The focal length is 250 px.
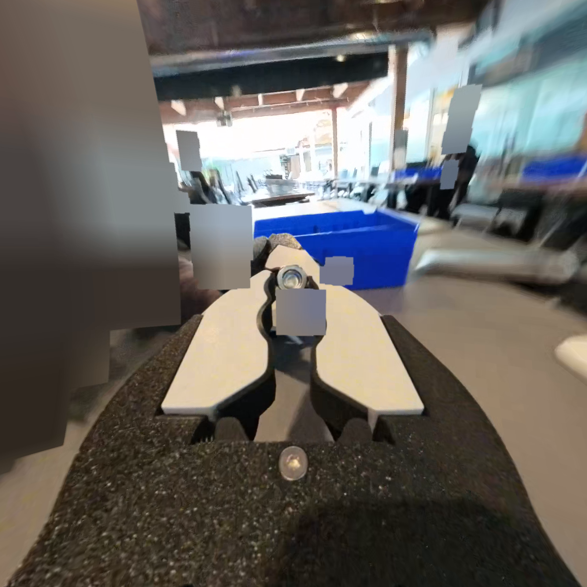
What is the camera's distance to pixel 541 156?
3541 millimetres

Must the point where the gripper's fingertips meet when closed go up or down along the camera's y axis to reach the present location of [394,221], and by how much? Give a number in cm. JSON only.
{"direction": "up", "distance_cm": 12.2}

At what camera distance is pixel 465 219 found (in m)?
4.208

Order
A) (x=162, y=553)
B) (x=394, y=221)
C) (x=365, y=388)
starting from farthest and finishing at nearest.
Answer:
(x=394, y=221) > (x=365, y=388) > (x=162, y=553)

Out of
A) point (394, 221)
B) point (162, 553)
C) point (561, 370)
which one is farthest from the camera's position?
point (394, 221)

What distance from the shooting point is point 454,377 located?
70 millimetres

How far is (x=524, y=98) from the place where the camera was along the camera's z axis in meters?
3.661

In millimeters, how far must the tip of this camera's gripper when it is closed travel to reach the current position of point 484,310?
313

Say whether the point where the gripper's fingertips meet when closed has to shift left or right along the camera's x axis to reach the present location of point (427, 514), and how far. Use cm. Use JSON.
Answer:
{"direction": "right", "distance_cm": 2.4}

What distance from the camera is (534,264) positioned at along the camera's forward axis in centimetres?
39.5

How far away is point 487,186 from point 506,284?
193.3 centimetres

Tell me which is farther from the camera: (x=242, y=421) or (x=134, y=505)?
(x=242, y=421)

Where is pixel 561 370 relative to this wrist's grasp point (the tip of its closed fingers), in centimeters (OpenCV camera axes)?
(24.7, 8.1, 8.4)

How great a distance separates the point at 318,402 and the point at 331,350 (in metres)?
0.016

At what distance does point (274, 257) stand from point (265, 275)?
105 millimetres

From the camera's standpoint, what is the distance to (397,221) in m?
0.438

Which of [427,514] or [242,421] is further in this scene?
[242,421]

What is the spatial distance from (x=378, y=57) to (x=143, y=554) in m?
6.225

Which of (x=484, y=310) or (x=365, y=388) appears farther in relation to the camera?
(x=484, y=310)

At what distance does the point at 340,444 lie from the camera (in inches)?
2.02

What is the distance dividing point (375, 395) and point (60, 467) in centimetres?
25.4

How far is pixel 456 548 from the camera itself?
3.8cm

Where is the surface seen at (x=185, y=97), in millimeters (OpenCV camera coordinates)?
(-1867, -3378, 4241)

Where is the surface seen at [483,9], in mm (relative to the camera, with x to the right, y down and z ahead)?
(3078, -4593, 3989)

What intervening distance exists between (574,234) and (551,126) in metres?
3.142

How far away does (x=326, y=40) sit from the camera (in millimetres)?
3775

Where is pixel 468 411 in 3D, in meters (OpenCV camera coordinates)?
(0.044, 0.029, 0.062)
